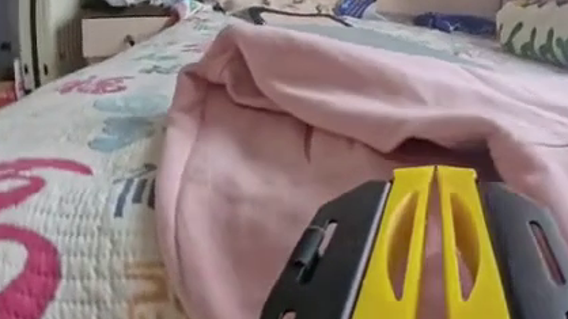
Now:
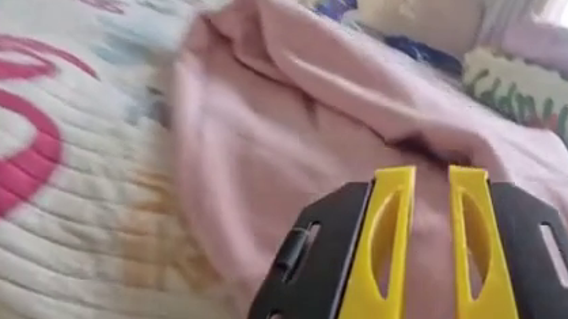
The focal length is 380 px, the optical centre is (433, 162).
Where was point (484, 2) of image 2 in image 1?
out of view
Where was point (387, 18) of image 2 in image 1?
out of view
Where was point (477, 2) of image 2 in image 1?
out of view
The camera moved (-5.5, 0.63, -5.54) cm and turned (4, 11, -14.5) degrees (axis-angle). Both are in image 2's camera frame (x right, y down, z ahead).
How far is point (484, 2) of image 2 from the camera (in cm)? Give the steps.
Match in image 1: out of view, so can't triangulate
Estimated depth ≈ 318.2 cm
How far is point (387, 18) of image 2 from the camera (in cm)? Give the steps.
Match in image 1: out of view, so can't triangulate
Estimated depth ≈ 279.7 cm
